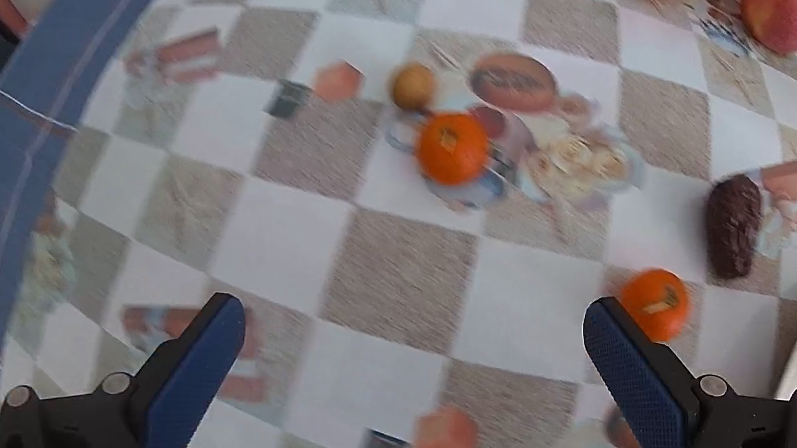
- Choose which is longer in real life, the orange tangerine or the small brown fruit at (411, 86).
- the orange tangerine
- The dark brown date is the target. Which way does the orange tangerine have to move in the image to reach it, right or left?
- right
- is the small brown fruit at (411, 86) down or up from the dark brown date in the photo? one word answer
- up
- Which side of the image would the dark brown date move toward on its way to the small brown fruit at (411, 86), the left or the right?
- left
- is the orange tangerine down or up from the dark brown date in the frame
- up
